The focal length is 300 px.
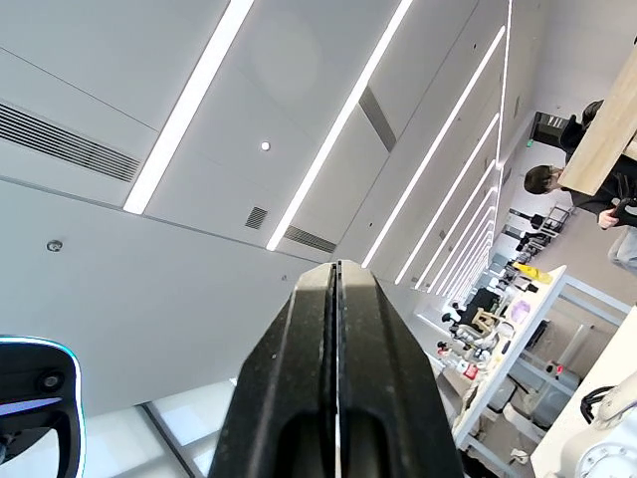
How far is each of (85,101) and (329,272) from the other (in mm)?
1732

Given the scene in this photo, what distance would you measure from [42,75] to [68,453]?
1594mm

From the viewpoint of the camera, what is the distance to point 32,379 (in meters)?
0.183

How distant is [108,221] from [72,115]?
0.546 metres

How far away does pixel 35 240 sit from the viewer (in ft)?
4.663

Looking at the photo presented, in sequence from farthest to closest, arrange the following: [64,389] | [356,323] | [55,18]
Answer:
1. [55,18]
2. [64,389]
3. [356,323]

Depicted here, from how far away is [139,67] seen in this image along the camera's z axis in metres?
1.372

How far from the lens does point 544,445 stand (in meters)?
0.800

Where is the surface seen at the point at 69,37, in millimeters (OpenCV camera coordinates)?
(-1026, -843, 1161)

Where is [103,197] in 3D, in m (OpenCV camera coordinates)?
(-1.154, -0.282, 1.531)

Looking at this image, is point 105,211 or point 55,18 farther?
point 105,211

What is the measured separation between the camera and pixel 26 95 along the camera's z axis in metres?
1.149

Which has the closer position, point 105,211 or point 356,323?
point 356,323

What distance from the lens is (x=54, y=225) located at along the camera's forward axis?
1449 mm

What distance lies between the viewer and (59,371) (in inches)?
7.71

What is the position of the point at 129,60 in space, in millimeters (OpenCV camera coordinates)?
(-892, -852, 1334)

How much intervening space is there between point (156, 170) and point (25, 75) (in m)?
0.601

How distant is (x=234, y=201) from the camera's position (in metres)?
2.174

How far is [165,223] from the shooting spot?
1.859 m

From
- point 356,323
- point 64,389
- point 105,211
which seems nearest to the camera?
point 356,323

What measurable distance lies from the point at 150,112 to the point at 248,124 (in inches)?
24.24

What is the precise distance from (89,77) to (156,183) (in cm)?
53.8

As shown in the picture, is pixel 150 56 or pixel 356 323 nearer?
pixel 356 323
